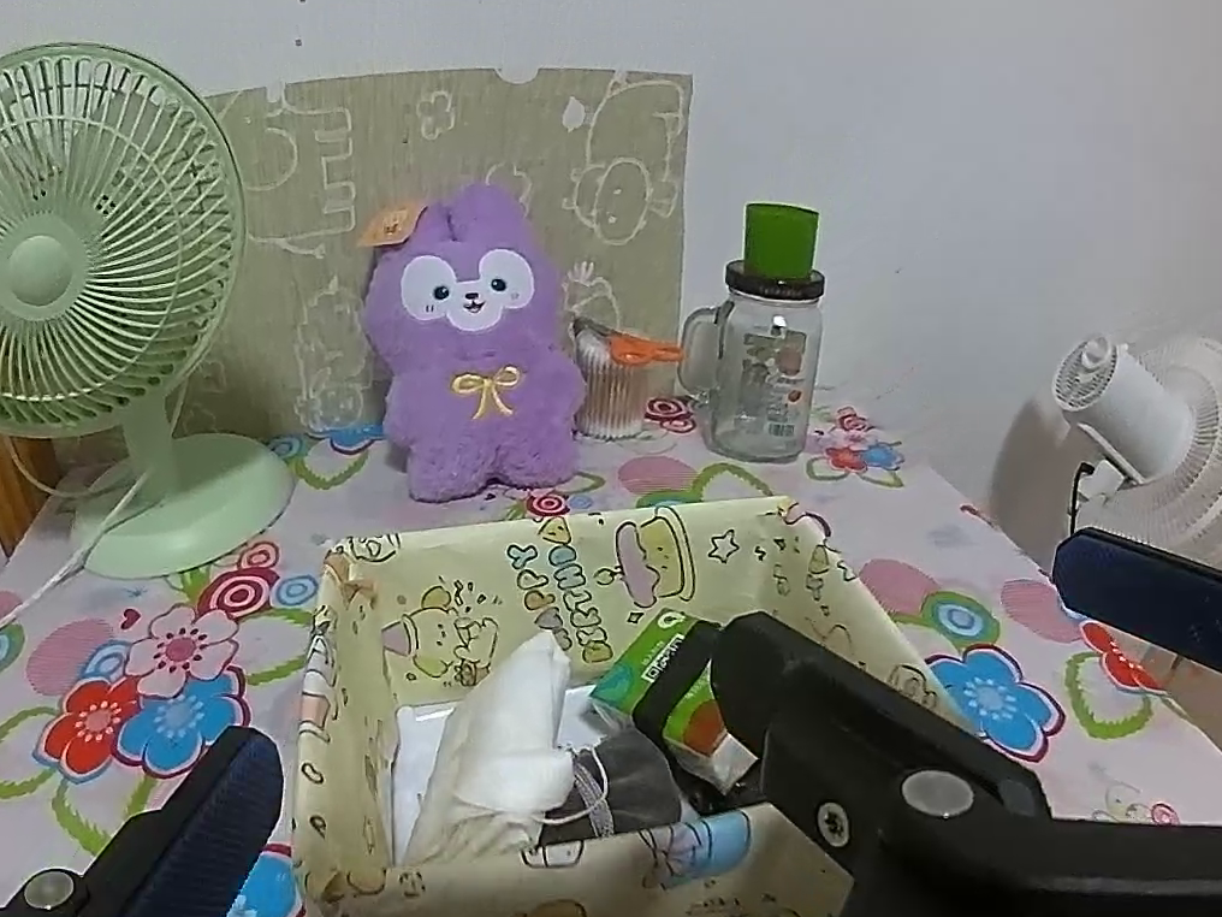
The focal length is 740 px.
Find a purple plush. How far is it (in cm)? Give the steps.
Location: (464, 302)
Endpoints: (383, 360), (559, 325)
Size in the image = sqrt((559 - 383)**2 + (360 - 325)**2) = 179 px
Physical size ~ 12.1 cm
Depth = focal length * physical size / size in the image = 740 * 12.1 / 179 = 50.0 cm
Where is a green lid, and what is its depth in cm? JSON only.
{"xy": [778, 232], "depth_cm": 45.9}
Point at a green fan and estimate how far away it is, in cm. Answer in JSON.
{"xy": [57, 248], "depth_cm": 26.2}
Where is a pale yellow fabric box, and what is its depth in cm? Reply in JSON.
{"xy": [417, 613], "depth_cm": 28.9}
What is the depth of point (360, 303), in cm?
53.9
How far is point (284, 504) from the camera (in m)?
0.479
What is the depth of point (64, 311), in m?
0.281
